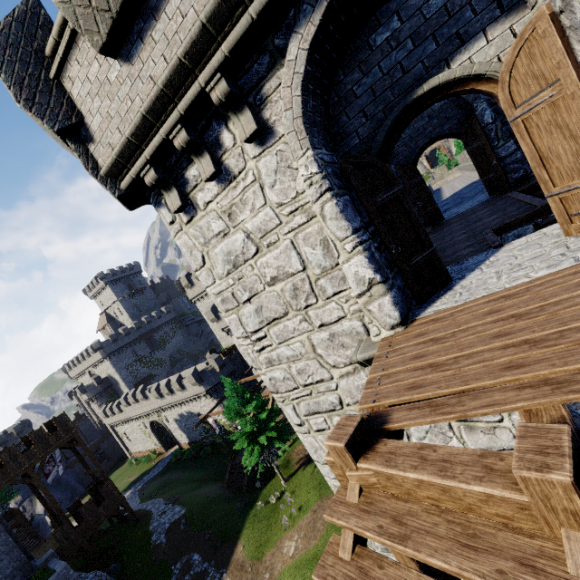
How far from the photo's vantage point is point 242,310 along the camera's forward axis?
5.77 m

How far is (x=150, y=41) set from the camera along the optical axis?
4.09 meters

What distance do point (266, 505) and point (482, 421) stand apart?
26.4 meters

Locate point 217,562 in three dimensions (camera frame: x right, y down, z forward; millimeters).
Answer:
(-5503, 20542, 21875)

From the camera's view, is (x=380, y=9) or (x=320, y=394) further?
(x=320, y=394)

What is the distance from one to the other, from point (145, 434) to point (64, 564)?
35.1 m

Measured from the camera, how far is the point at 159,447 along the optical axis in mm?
51375

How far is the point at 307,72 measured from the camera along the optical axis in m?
3.84

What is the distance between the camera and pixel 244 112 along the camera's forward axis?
13.9ft

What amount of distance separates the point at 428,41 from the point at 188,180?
166 inches

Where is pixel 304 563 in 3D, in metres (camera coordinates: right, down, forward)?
(0.91, 17.62, 18.70)

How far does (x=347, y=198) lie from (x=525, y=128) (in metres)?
2.41

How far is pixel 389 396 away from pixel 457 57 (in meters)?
4.56

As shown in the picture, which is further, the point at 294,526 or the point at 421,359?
the point at 294,526

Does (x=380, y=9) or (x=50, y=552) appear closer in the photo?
(x=380, y=9)

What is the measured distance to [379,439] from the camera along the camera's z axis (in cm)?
254

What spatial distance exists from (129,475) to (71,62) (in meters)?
63.1

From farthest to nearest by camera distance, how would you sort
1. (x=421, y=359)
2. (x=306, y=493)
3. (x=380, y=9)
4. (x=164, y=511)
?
(x=164, y=511) → (x=306, y=493) → (x=380, y=9) → (x=421, y=359)

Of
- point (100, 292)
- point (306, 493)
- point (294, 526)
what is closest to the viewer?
point (294, 526)

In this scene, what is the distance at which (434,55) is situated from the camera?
4.05m

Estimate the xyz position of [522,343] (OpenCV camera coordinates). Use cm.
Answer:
(210, 49, 262)

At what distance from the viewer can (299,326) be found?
5.31m

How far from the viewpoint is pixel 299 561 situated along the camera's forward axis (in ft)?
62.3
